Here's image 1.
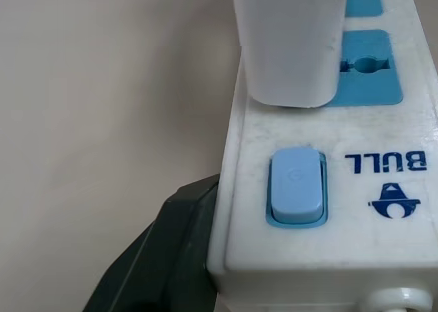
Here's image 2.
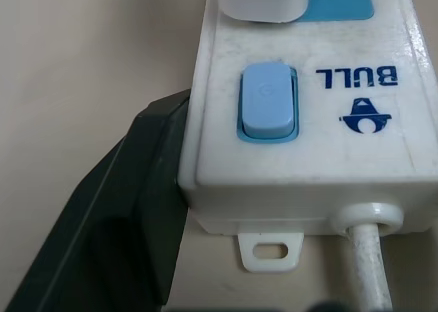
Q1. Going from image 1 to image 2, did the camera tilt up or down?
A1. down

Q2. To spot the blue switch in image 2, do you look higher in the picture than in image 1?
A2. yes

